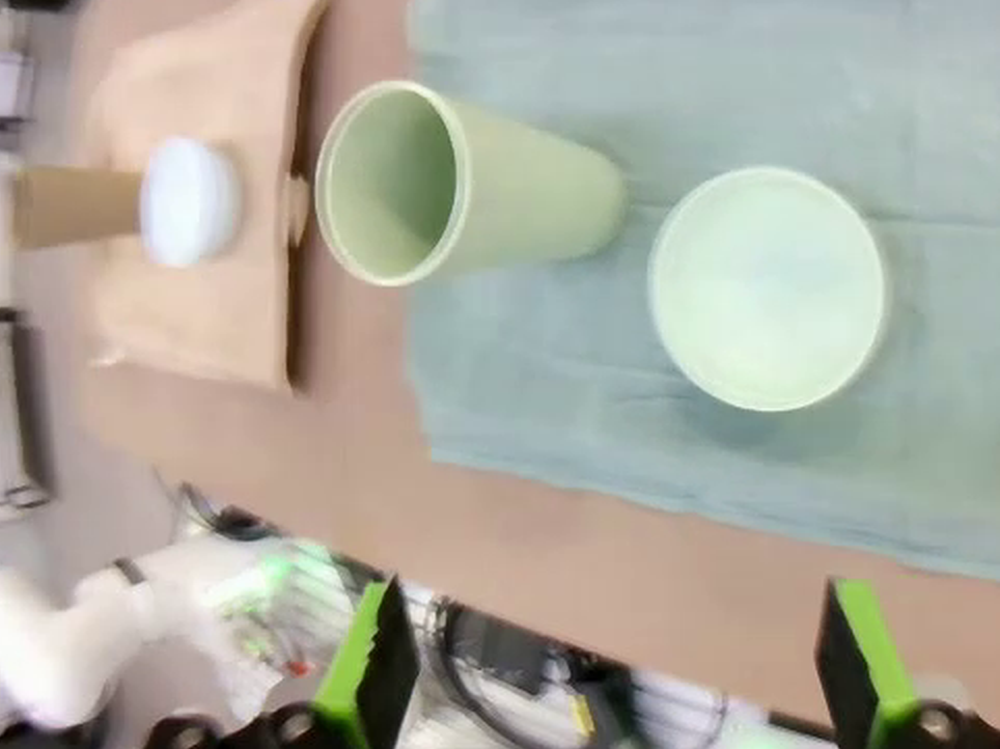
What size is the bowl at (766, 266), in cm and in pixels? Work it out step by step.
Actual size ≈ 11.6 cm
Edge pixels: (768, 167), (768, 409)
Size in the image = 409 - 167 = 242 px
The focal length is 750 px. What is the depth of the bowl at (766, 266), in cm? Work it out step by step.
Depth = focal length · actual size / size in the image = 750 · 11.6 / 242 = 36.0 cm
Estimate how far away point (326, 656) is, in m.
0.912
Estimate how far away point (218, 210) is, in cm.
56.6
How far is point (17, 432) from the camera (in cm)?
317.5
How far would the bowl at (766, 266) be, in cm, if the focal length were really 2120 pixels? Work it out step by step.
Depth = focal length · actual size / size in the image = 2120 · 11.6 / 242 = 101.6 cm
